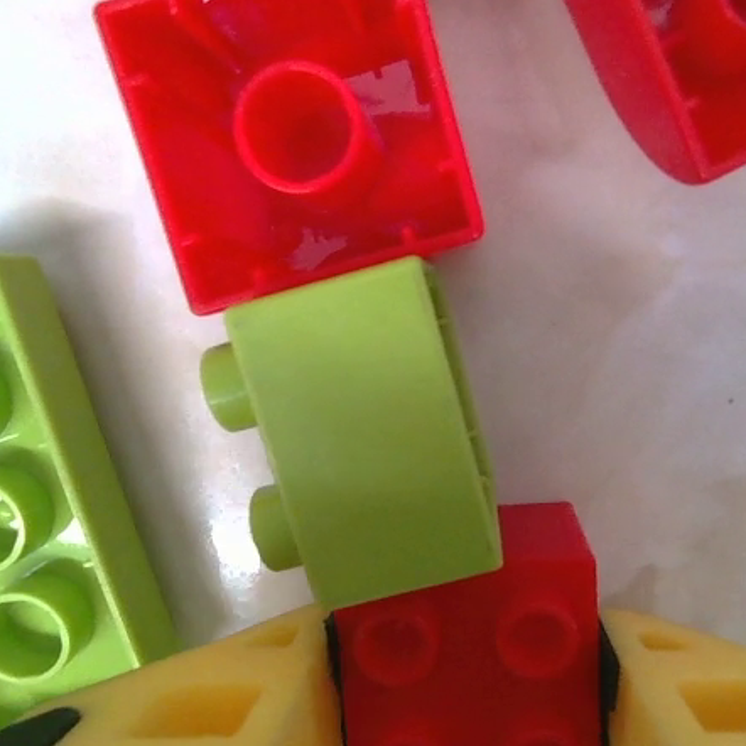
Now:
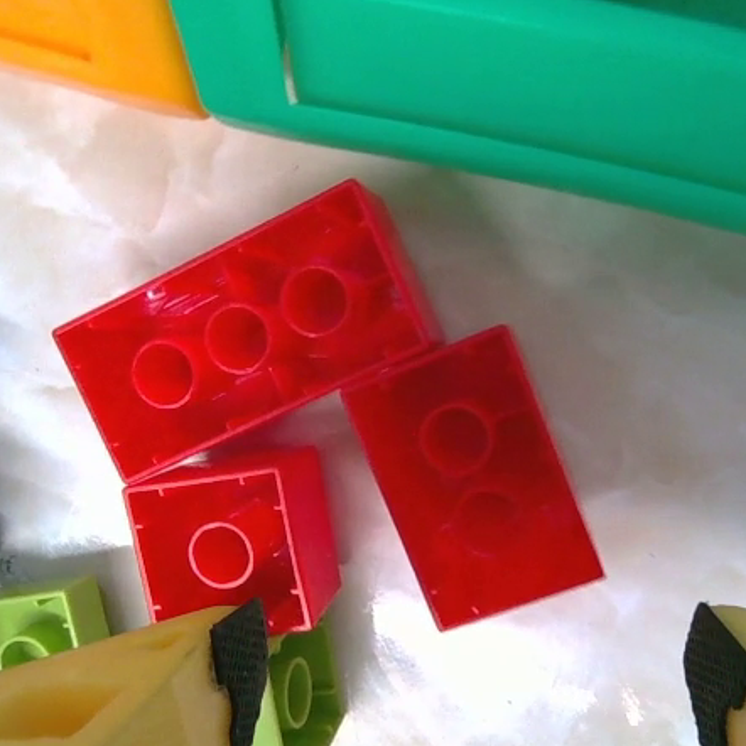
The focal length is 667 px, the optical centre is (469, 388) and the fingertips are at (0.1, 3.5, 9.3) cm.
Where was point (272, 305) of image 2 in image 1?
out of view
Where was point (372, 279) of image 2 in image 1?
out of view
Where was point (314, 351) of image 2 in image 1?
out of view
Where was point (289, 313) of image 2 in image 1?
out of view
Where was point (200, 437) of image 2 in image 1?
out of view
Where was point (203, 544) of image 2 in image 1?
[265, 111]
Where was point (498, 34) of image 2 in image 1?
out of view
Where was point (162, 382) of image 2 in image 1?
out of view
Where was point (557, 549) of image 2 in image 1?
out of view
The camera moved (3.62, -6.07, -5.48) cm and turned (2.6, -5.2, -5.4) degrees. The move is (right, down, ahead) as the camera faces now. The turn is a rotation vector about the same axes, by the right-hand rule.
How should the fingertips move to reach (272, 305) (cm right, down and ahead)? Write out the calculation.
Same point in image 1: out of view, so can't triangulate
Depth by eye ≈ 12.0 cm
Right of the camera = (x - centre x) * depth / focal length = (272 - 469) * 12.0 / 667 = -3.5 cm
Down from the camera = (y - centre y) * depth / focal length = (305 - 388) * 12.0 / 667 = -1.5 cm
Offset = (right, down, depth) - fingertips = (-3.5, -1.5, 12.0) - (0.1, 3.5, 9.3) = (-3.6, -5.0, 2.7) cm
Would the fingertips close on that exact spot? no
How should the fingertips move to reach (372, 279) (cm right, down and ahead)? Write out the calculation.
Same point in image 1: out of view, so can't triangulate
Depth by eye ≈ 11.7 cm
Right of the camera = (x - centre x) * depth / focal length = (372 - 469) * 11.7 / 667 = -1.7 cm
Down from the camera = (y - centre y) * depth / focal length = (279 - 388) * 11.7 / 667 = -1.9 cm
Offset = (right, down, depth) - fingertips = (-1.7, -1.9, 11.7) - (0.1, 3.5, 9.3) = (-1.8, -5.4, 2.4) cm
Would the fingertips close on that exact spot? no
